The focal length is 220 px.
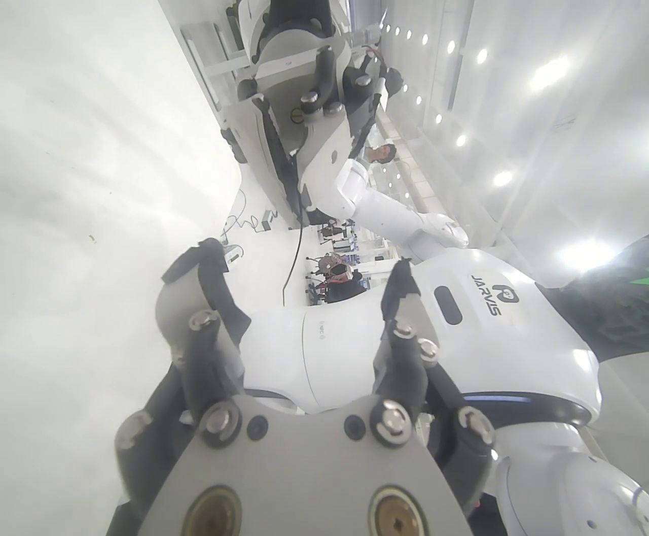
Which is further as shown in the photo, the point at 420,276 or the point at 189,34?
the point at 189,34

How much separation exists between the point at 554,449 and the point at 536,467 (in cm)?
3.4

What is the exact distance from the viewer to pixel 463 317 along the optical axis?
344mm

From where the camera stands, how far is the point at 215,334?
0.261ft

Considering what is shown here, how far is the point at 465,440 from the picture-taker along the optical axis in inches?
2.58

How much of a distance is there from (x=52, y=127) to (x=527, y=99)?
567.5 cm

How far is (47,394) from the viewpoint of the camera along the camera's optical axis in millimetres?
241

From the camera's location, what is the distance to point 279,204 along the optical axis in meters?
0.11

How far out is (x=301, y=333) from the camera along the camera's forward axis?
454 millimetres

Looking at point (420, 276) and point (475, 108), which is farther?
point (475, 108)

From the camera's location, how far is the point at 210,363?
73 millimetres

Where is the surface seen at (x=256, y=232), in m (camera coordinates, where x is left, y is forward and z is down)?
(0.604, 2.435, -0.369)

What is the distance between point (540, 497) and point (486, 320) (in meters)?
0.22

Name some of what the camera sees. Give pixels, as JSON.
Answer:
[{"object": "zip tie", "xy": [244, 219]}]

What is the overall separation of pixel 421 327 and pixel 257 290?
2.33 metres

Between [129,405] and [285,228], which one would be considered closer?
[129,405]

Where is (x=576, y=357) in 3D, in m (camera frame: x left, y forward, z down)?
(-0.370, 0.316, 0.127)

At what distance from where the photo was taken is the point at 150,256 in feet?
1.26
